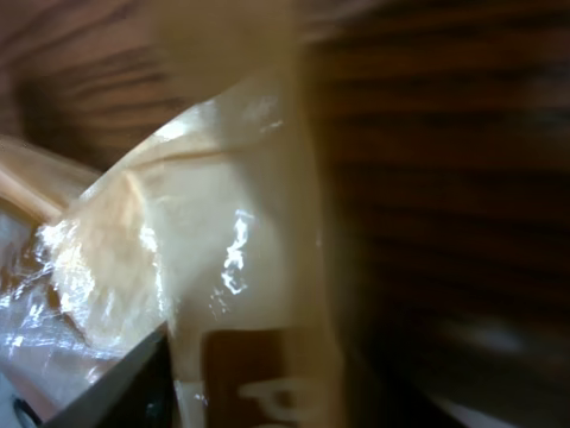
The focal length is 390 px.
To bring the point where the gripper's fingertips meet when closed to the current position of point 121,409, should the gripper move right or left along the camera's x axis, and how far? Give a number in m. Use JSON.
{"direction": "left", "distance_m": 0.018}

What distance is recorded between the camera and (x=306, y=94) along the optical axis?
0.077 meters

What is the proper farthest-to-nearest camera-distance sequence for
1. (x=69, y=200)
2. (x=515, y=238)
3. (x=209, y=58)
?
(x=69, y=200) > (x=209, y=58) > (x=515, y=238)

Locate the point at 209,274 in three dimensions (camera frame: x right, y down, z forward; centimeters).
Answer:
(-1.8, 1.4, 8.8)

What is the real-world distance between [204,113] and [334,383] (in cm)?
6.8

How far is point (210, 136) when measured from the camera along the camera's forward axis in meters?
0.085

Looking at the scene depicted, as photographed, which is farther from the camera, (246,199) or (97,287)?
(97,287)

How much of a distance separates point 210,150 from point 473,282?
0.192 feet

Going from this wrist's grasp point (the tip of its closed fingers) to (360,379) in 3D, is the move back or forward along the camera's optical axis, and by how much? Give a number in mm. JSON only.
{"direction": "back", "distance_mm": 19}

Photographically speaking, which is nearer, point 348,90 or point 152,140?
point 348,90

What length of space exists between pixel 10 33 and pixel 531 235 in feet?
0.562

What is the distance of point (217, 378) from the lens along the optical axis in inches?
3.63

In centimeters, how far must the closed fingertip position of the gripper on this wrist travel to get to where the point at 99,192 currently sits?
6.0

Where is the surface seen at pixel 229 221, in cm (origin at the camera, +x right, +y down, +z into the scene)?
(-1.2, 0.2, 8.5)

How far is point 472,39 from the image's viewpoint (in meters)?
0.059

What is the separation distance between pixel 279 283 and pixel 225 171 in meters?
0.027

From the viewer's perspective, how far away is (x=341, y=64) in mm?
71

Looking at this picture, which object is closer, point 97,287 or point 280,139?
point 280,139

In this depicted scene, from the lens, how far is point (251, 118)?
0.080 metres

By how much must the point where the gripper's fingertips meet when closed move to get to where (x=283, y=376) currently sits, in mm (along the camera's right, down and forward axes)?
(7, 3, -6)

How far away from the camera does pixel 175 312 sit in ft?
0.303

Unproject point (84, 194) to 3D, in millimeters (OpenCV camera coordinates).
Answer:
(-58, -6, 107)

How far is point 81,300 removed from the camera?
0.108 meters

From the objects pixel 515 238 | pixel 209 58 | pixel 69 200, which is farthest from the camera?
pixel 69 200

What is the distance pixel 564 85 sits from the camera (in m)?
0.055

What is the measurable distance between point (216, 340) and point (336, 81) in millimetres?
63
